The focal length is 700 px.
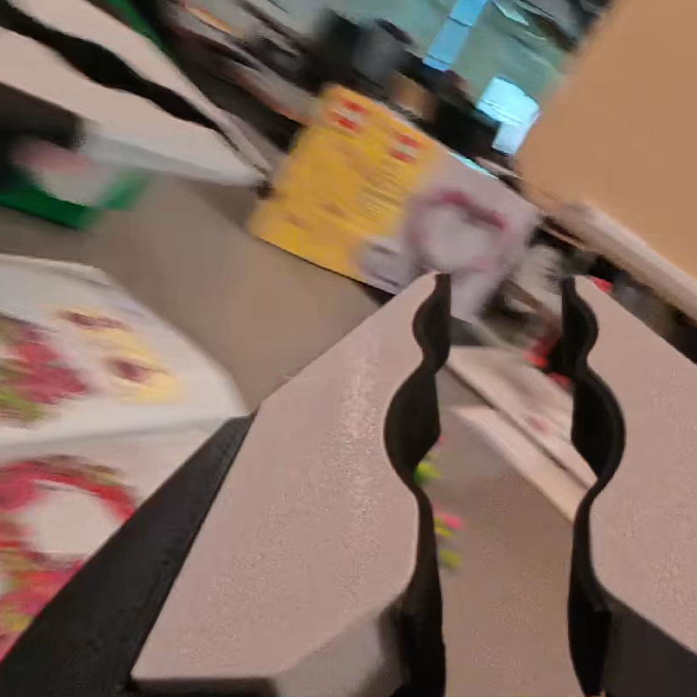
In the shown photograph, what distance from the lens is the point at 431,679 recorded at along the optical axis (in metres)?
0.26

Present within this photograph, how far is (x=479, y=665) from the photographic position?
0.28 meters

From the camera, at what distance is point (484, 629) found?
0.978ft

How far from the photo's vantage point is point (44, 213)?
425mm

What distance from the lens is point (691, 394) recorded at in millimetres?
90

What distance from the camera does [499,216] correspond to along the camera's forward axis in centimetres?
65.8

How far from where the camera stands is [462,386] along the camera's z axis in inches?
21.80

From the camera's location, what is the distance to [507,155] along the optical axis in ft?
15.31
